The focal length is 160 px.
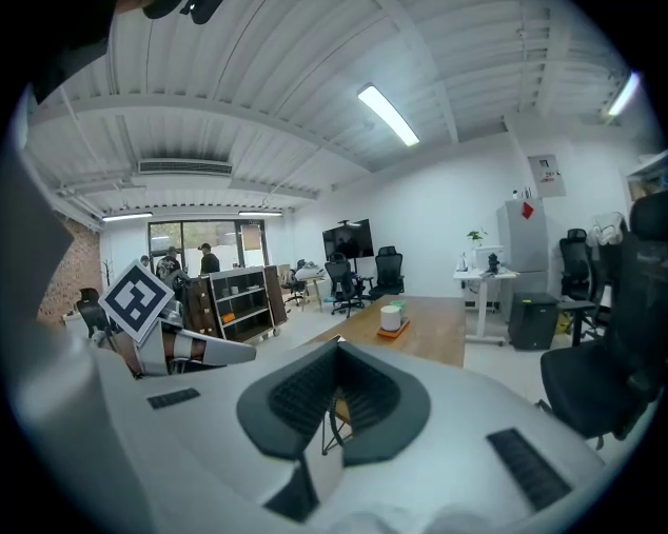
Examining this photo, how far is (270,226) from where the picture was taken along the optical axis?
4.564 meters

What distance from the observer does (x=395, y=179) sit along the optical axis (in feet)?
7.895

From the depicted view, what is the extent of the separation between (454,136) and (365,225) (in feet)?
6.344

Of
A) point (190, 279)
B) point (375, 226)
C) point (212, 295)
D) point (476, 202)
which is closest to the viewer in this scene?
point (190, 279)

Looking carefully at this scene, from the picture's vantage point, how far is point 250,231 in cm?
435.3

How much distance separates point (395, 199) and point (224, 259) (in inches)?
173.41

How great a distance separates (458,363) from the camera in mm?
351

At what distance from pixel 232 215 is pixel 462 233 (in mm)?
5131

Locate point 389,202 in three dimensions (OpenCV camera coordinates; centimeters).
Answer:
(95.6, -111.1, 255.0)

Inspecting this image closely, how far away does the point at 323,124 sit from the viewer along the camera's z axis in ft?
5.222

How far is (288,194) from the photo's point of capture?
10.755 ft

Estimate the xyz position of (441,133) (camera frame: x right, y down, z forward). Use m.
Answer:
(1.576, -1.954, 1.626)

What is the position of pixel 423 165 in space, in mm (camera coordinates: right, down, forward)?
(1396, -1587, 2047)

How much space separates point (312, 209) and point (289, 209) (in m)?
1.100

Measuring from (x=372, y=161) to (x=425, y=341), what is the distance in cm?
304.5

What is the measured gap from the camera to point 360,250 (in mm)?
2757

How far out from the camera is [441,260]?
6.841 feet

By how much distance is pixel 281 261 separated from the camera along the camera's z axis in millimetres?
4727

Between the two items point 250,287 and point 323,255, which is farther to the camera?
point 323,255

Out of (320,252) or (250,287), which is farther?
(320,252)

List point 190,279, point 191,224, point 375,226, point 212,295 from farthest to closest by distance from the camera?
point 191,224
point 375,226
point 212,295
point 190,279

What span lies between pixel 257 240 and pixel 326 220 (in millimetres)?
2300
